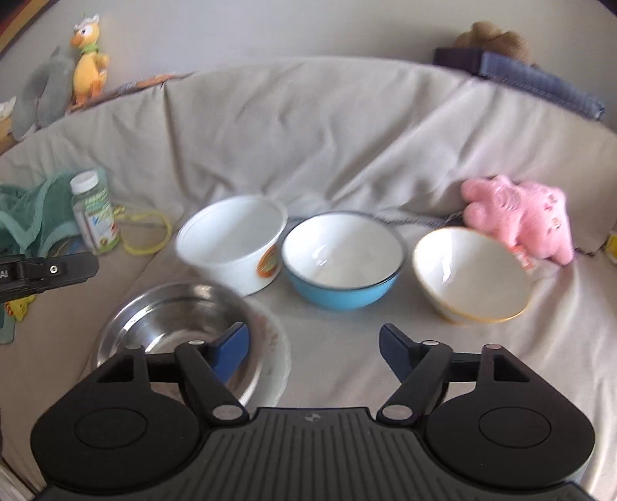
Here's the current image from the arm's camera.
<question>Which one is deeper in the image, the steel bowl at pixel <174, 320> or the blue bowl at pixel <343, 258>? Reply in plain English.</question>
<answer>I'd go with the blue bowl.</answer>
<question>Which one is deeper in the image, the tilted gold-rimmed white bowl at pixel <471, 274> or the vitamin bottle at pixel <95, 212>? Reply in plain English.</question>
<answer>I'd go with the vitamin bottle.</answer>
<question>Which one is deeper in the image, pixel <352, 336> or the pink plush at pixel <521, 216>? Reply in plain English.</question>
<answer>I'd go with the pink plush at pixel <521, 216>.</answer>
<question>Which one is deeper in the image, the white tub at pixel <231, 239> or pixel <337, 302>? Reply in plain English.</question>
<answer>I'd go with the white tub at pixel <231, 239>.</answer>
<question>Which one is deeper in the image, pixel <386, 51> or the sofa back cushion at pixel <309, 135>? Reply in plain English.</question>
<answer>I'd go with pixel <386, 51>.</answer>
